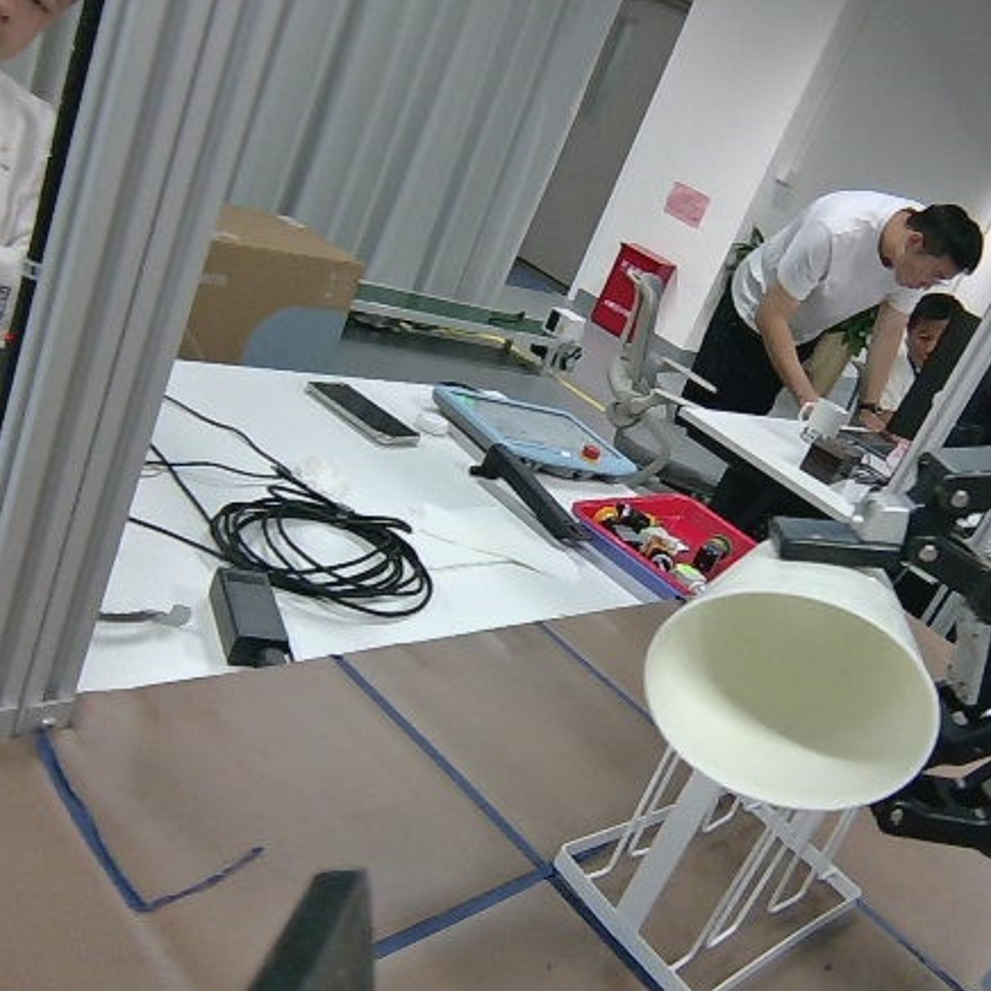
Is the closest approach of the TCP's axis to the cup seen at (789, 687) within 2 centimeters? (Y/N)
N
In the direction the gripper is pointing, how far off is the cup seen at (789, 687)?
17.4 centimeters
